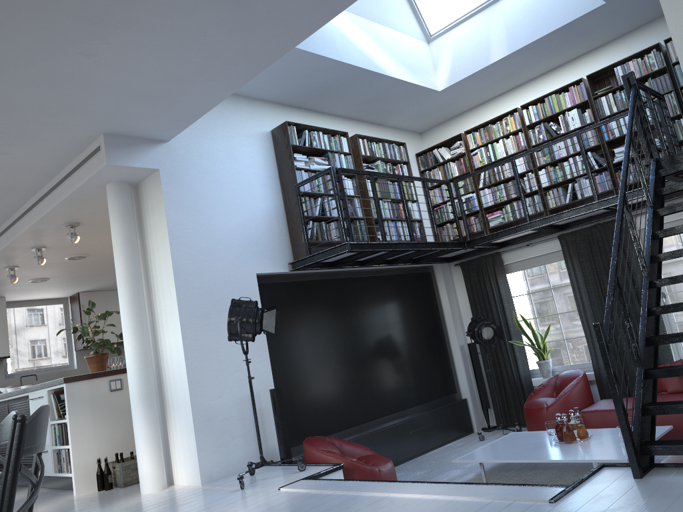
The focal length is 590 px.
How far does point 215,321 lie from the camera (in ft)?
19.1

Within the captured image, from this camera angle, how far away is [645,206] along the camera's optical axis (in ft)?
22.7

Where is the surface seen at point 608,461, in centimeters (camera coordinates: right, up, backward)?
(211, -181, -467)

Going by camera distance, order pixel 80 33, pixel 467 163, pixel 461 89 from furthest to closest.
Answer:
pixel 467 163 → pixel 461 89 → pixel 80 33

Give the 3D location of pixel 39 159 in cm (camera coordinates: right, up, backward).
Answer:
(-298, 72, -584)

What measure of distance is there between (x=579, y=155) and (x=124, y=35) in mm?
5656

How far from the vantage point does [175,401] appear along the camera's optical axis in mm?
5605

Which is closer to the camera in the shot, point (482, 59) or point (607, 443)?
point (607, 443)

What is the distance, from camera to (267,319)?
520 cm

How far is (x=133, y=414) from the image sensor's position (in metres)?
5.55

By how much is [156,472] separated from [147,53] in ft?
12.2

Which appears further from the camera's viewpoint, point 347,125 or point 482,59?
point 347,125

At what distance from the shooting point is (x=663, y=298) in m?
6.91

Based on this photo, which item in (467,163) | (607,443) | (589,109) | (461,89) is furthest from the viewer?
(467,163)

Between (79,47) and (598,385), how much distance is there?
6.71 metres

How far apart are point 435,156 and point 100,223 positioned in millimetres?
4761

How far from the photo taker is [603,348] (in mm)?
3257

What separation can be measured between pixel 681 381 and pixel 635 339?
3.29 meters

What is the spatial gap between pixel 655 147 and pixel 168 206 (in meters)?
4.47

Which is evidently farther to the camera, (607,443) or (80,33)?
(607,443)

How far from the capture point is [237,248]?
6249 mm

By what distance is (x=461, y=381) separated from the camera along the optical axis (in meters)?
8.48

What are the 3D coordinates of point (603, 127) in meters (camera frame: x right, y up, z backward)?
(3.14, 1.26, -7.09)
